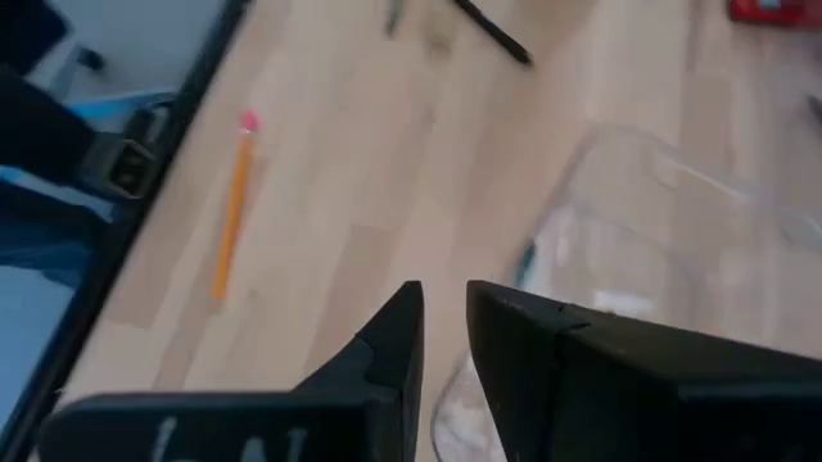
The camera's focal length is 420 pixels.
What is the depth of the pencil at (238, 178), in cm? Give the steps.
True size ≈ 19.0 cm
Edge pixels: (218, 298), (251, 110)
Size in the image = √((251 − 218)² + (298 − 110)²) = 191 px
Depth = focal length × true size / size in the image = 420 × 19.0 / 191 = 41.8 cm
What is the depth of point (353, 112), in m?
0.422
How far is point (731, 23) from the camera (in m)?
0.447
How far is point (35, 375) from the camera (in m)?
0.346
